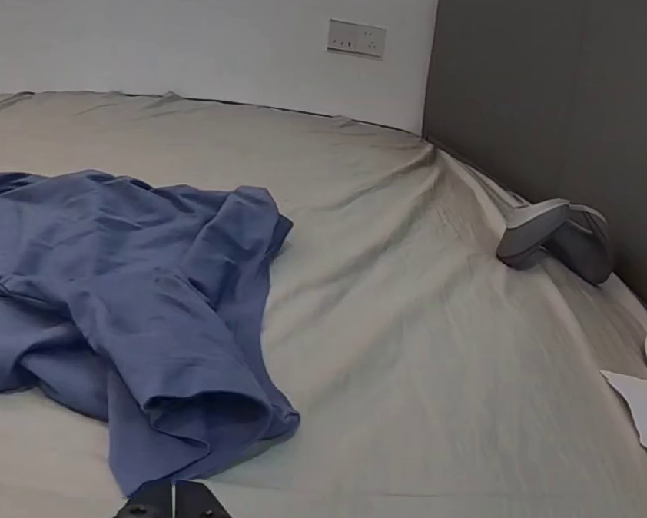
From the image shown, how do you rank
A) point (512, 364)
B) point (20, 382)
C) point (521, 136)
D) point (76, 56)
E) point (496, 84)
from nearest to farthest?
point (20, 382), point (512, 364), point (521, 136), point (496, 84), point (76, 56)

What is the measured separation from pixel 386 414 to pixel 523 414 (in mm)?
109

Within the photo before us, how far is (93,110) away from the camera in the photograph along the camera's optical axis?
3.094 ft

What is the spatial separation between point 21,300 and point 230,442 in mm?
184

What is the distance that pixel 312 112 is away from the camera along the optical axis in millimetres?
1346

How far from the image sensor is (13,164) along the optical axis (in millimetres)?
531

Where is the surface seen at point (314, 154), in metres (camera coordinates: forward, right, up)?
(0.802, -0.010, 0.192)

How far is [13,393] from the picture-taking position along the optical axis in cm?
19.3

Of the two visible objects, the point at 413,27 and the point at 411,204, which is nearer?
the point at 411,204

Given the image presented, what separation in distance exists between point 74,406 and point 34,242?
18.5cm

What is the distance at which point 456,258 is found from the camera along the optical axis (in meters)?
0.493

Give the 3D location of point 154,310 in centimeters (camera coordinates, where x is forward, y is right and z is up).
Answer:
(23.5, -9.6, -2.9)

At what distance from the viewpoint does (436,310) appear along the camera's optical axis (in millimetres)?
378

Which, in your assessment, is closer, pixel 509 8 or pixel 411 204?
pixel 411 204

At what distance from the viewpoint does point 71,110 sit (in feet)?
3.050

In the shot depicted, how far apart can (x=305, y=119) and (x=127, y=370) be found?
106.5 cm

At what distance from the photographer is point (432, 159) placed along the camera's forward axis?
3.244 ft

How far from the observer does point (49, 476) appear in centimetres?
15.8

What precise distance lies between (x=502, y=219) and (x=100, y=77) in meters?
1.206

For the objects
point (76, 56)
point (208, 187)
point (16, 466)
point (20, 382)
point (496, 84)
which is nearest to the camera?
point (16, 466)

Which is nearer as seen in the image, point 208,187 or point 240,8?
point 208,187

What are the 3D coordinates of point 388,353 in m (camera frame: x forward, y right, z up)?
(0.309, 0.048, -0.065)

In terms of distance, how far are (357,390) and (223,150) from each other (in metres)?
0.565
